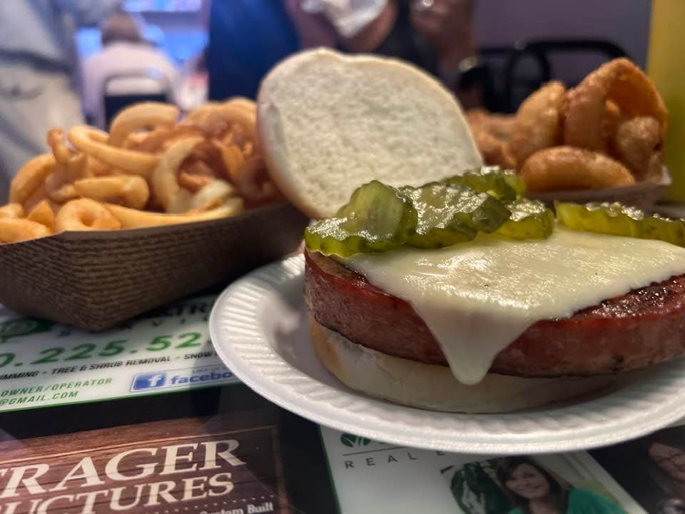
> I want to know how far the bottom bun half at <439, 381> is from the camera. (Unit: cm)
23.1 cm or so.
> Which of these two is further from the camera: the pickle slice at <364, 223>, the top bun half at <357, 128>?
The top bun half, I'd say.
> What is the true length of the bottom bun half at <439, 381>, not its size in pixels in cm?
I'd say 8.9 cm.
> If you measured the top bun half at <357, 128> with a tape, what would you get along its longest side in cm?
9.8 cm end to end.
